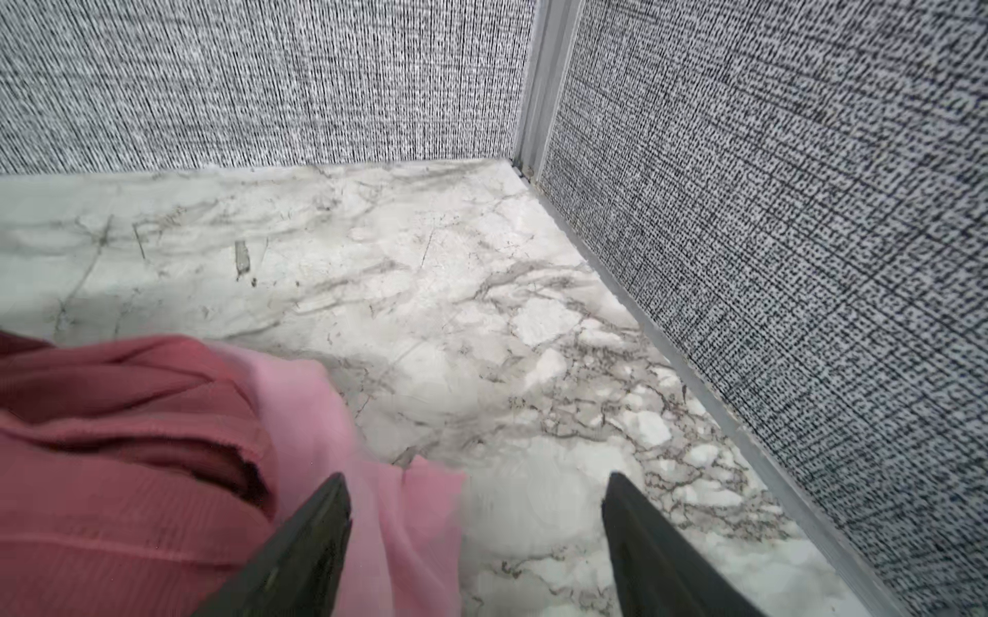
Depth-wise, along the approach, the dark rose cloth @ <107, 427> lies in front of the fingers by 0.9cm.
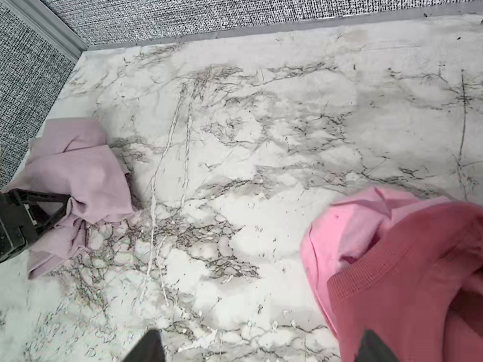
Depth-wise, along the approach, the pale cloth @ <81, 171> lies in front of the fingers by 34.3cm.
